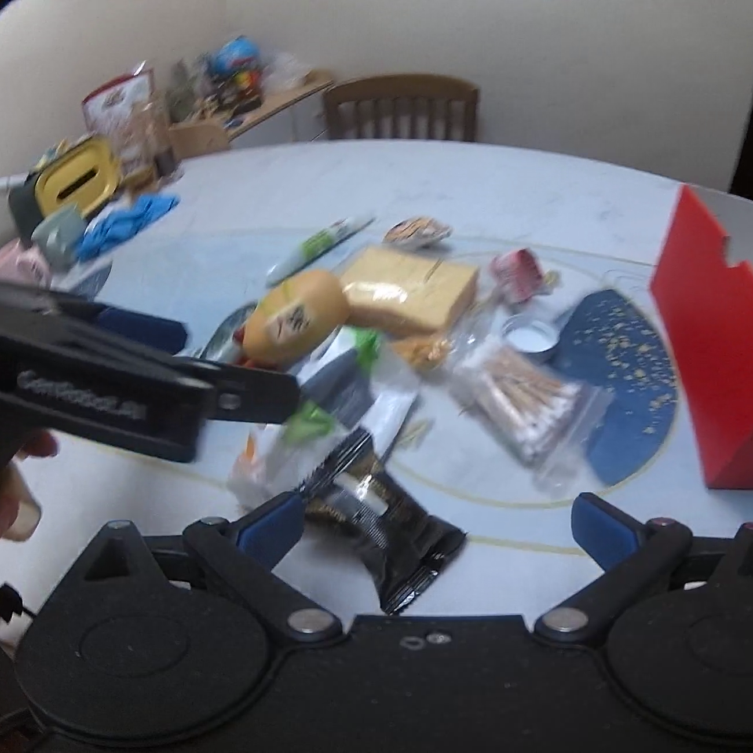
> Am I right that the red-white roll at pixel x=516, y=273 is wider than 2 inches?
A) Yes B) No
B)
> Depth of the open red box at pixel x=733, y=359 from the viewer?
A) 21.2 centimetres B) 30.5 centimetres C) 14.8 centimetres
A)
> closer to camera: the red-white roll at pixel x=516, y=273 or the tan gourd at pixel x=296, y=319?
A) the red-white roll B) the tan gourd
B)
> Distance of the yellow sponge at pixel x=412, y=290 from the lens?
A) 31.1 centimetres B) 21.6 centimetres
A)
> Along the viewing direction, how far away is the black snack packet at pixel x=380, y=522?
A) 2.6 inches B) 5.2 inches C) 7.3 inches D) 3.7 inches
C)
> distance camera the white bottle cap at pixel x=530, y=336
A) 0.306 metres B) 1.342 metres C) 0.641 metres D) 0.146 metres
A)
